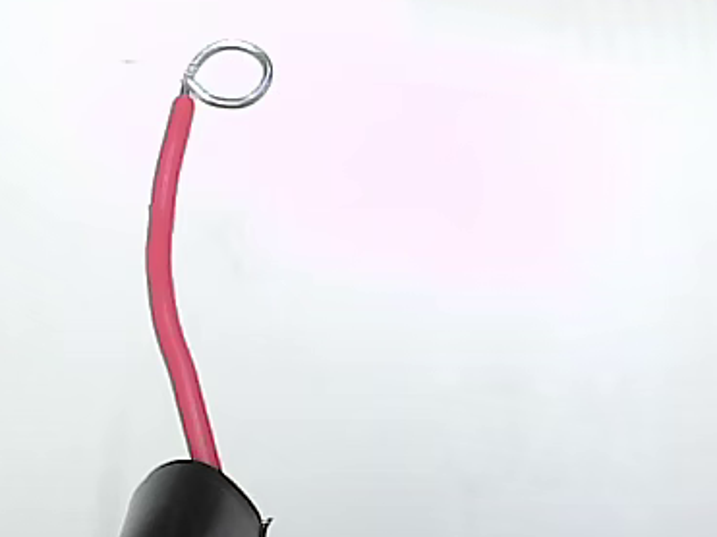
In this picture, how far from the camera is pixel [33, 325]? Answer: 9.9 in or so.
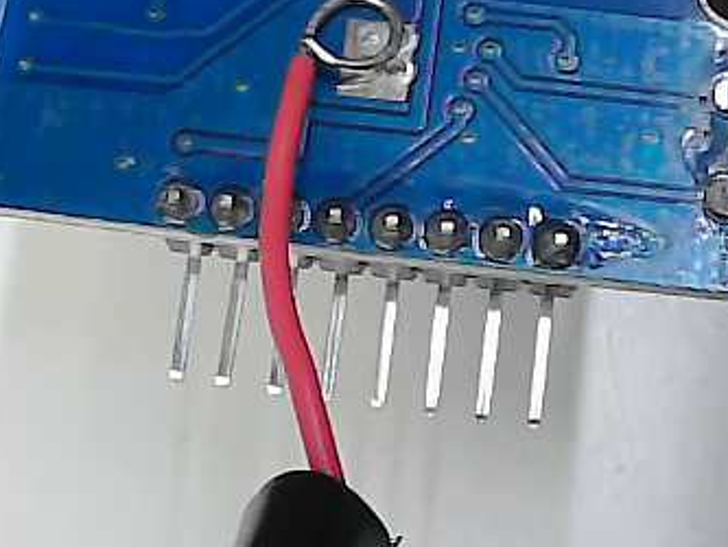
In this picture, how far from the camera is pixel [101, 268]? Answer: 9.1 in or so.
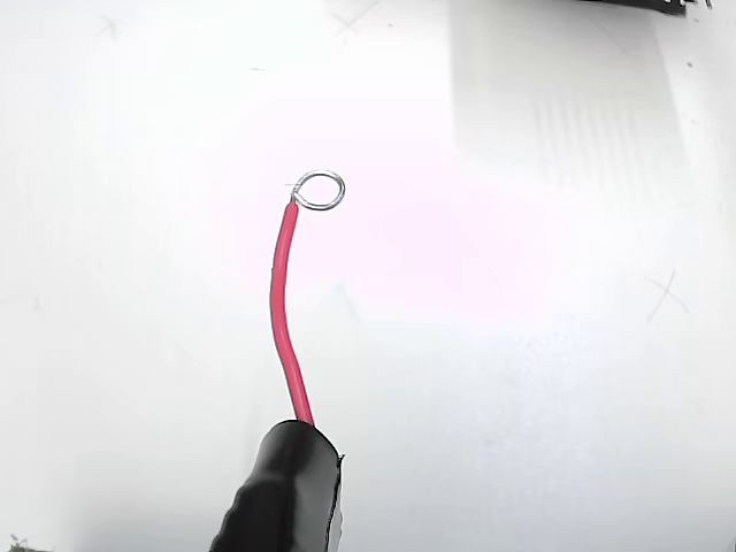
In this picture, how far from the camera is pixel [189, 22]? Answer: 12.4 in or so.
